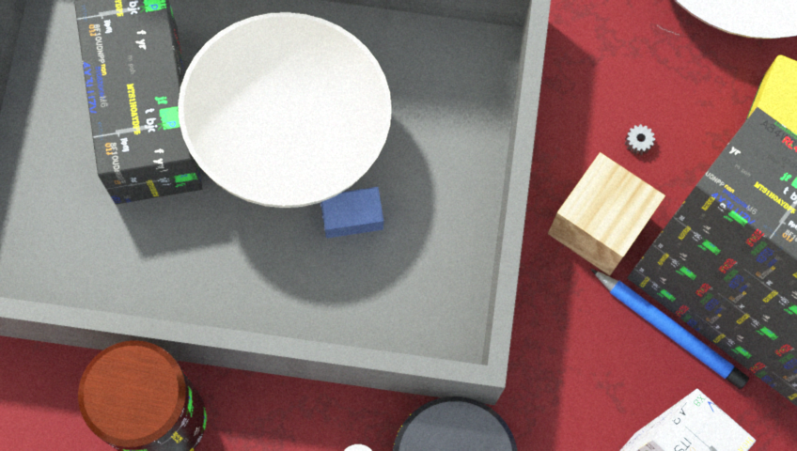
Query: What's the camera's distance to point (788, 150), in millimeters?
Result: 802 millimetres.
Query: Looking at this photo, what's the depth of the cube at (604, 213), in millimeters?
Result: 964 millimetres.
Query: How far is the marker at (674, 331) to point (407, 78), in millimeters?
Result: 270 millimetres.
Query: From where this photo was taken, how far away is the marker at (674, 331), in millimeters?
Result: 987 millimetres.
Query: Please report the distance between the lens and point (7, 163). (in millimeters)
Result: 1019 millimetres.
